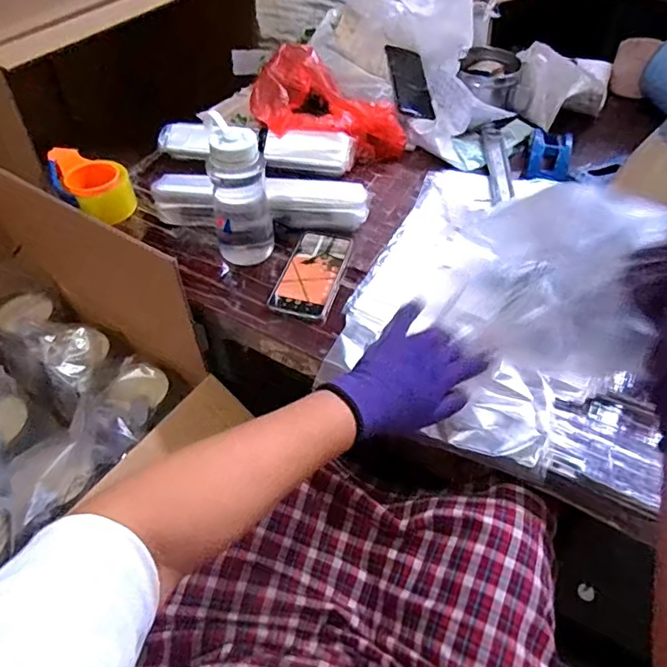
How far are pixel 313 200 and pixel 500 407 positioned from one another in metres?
0.39

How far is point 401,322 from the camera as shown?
519 millimetres

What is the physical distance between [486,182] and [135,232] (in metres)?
0.59

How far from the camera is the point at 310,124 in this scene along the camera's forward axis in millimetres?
827

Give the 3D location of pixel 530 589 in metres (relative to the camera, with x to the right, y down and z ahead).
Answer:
(0.188, 0.244, 0.479)

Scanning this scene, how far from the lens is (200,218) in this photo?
2.580ft

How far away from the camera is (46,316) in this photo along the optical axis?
881mm

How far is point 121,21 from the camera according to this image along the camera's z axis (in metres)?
0.96

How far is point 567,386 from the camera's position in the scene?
1.907 ft

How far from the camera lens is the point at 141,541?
31.4 centimetres

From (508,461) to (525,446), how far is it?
25 mm

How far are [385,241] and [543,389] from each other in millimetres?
323

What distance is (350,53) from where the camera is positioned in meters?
0.95

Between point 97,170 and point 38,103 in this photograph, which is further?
point 38,103

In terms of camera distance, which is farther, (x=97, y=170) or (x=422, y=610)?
(x=97, y=170)

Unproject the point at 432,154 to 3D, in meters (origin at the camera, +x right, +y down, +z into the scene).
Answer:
(0.180, -0.326, 0.916)

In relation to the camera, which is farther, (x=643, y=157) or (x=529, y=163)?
(x=529, y=163)

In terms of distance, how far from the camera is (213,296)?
0.67m

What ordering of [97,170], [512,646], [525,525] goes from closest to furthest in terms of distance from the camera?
[512,646]
[525,525]
[97,170]

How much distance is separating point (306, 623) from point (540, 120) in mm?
942

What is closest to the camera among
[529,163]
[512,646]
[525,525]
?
[512,646]

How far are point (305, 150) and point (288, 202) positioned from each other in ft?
0.51

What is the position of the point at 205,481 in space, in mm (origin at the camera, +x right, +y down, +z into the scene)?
(-92, 106, 362)
